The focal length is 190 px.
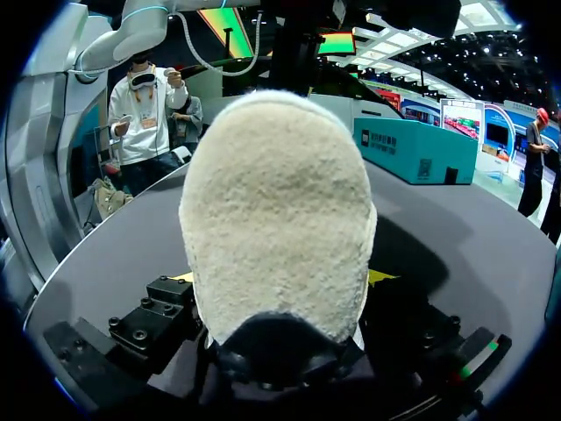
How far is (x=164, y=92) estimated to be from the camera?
2.841 feet

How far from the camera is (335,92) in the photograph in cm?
227.3

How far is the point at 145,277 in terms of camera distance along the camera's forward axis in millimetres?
130

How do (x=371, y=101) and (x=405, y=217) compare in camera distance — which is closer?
(x=405, y=217)

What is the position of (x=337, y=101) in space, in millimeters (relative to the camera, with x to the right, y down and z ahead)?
(746, -1409, 2257)

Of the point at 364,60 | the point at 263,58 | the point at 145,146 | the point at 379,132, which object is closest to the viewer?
the point at 379,132

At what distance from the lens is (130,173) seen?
0.88 meters

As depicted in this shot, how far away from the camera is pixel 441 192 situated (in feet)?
0.98

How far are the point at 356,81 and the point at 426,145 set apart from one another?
8.761ft

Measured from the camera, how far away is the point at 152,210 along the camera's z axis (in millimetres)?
262

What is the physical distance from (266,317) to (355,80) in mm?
3045

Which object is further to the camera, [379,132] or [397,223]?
[379,132]

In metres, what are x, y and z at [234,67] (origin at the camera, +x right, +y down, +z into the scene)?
(-0.718, -1.919, 2.088)

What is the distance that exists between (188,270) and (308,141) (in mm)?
158

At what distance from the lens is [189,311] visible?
65 millimetres

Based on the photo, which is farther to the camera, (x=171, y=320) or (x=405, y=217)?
(x=405, y=217)

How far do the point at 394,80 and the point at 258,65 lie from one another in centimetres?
483.4

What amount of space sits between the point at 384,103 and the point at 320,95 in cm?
109.1

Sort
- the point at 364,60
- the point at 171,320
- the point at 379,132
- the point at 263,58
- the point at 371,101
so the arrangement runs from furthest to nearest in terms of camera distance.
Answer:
the point at 364,60 > the point at 371,101 > the point at 263,58 > the point at 379,132 > the point at 171,320

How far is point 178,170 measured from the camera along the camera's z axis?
0.52 m

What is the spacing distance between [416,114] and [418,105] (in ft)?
0.95

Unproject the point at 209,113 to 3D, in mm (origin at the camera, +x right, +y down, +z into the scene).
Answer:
(-1060, -1240, 2247)

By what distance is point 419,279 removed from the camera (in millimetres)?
121
